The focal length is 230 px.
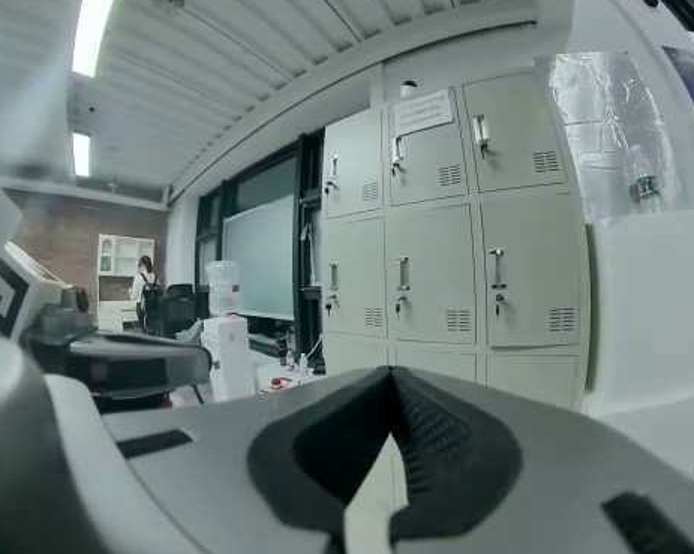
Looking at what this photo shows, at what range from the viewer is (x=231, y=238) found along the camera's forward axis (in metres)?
3.456

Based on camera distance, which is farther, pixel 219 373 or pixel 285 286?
pixel 285 286

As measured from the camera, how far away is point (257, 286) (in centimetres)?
288.0

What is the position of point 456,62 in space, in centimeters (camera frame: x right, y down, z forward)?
(63.3, -138.0, 96.4)

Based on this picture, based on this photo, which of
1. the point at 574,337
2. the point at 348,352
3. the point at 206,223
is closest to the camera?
the point at 574,337

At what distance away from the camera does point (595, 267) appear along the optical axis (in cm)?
37.1

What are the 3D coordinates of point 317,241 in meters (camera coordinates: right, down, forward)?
(-0.287, -0.329, 2.144)

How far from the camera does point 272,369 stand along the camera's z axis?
2.179 m

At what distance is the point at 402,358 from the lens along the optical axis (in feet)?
2.375

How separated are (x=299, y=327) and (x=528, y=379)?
1.917m

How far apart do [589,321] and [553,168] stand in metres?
0.434

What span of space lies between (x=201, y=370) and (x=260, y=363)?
8.508 ft

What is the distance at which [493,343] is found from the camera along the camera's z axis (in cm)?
53.9

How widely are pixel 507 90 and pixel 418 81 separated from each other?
96.4 centimetres

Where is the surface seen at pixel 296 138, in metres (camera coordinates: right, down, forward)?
(-0.558, -1.372, 2.062)

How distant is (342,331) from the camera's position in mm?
895

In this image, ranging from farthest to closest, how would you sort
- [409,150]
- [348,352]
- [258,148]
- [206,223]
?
[206,223], [258,148], [348,352], [409,150]

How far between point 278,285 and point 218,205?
1.911 metres

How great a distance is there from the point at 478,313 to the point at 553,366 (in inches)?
10.15

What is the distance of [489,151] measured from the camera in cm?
53.5

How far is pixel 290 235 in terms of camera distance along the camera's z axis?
242.3 centimetres

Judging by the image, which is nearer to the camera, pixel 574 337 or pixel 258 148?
pixel 574 337

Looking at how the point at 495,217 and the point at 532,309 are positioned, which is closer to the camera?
the point at 532,309
